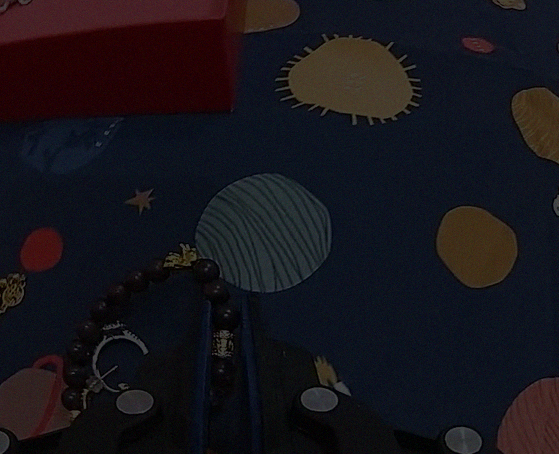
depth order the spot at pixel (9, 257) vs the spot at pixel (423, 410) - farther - the spot at pixel (9, 257)
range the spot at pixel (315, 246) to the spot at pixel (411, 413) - 6.7 centimeters
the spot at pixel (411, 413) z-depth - 13.1 centimeters
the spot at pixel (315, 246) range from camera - 16.5 centimeters
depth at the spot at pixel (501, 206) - 17.4 centimeters
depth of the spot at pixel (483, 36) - 24.5 centimeters
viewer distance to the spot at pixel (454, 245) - 16.4 centimeters
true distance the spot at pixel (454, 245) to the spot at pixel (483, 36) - 15.6 centimeters
